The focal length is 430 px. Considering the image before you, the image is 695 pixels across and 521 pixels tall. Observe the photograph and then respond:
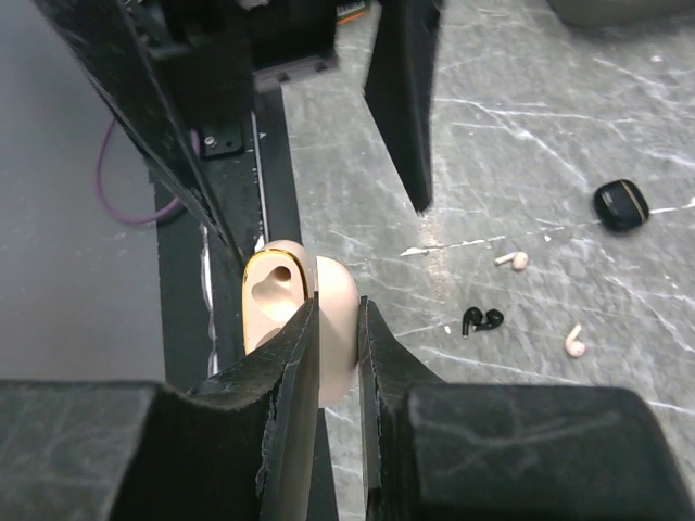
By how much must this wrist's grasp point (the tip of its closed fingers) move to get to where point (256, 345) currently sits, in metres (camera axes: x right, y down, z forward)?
(-0.030, 0.013, 0.003)

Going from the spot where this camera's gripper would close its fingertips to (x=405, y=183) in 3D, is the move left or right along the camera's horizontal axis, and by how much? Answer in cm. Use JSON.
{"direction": "right", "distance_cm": 3.0}

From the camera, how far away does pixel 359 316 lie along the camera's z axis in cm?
13.3

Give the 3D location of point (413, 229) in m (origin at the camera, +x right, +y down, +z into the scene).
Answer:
(0.062, -0.031, 0.457)

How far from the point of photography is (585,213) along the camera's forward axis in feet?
1.468

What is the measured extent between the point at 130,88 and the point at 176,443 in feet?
0.452

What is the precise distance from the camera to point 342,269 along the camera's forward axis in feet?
0.464

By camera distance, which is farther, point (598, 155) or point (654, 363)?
point (598, 155)

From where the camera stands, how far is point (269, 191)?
0.482m

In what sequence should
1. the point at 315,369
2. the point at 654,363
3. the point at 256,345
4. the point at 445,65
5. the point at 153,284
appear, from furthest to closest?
the point at 445,65, the point at 153,284, the point at 654,363, the point at 256,345, the point at 315,369

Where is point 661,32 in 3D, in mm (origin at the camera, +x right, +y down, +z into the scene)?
(358, -264, 493)

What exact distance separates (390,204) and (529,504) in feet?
1.458

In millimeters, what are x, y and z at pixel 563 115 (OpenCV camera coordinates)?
(234, -161, 477)

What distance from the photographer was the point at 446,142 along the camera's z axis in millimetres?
479

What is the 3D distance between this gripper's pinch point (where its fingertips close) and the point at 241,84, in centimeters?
11.6

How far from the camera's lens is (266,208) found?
477 millimetres

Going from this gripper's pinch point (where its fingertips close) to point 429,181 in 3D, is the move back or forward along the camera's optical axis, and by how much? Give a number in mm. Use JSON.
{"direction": "forward", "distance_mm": 47}

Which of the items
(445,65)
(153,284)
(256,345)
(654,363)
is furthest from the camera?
(445,65)

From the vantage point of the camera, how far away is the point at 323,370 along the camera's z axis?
137 millimetres

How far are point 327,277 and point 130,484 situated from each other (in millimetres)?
107

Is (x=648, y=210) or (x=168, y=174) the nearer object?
(x=168, y=174)

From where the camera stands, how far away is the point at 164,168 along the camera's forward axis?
158 mm

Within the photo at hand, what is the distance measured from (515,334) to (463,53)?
0.332 m

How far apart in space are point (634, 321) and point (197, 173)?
1.420 ft

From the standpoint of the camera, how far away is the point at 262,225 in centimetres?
47.2

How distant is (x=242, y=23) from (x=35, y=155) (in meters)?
0.484

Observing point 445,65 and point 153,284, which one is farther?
point 445,65
